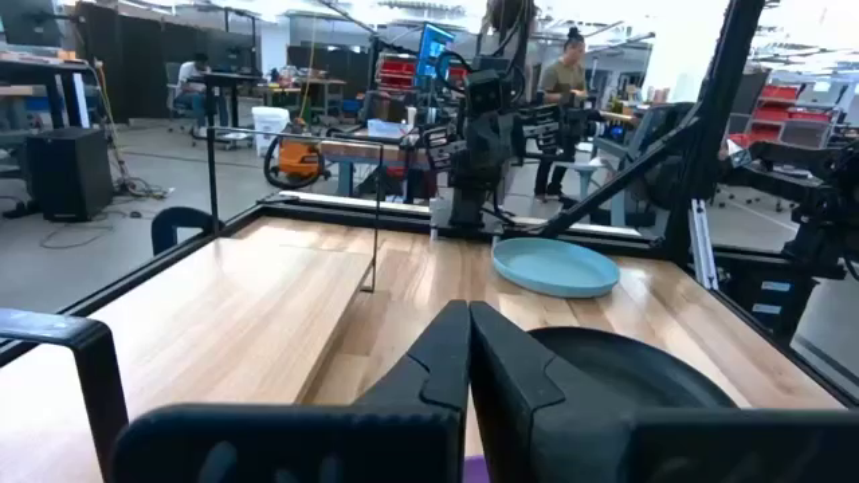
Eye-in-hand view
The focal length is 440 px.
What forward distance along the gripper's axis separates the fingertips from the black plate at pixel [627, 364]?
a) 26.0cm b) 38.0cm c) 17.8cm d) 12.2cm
a)
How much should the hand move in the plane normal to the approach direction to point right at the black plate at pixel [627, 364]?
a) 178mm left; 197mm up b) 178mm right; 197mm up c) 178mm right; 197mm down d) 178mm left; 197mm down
c)
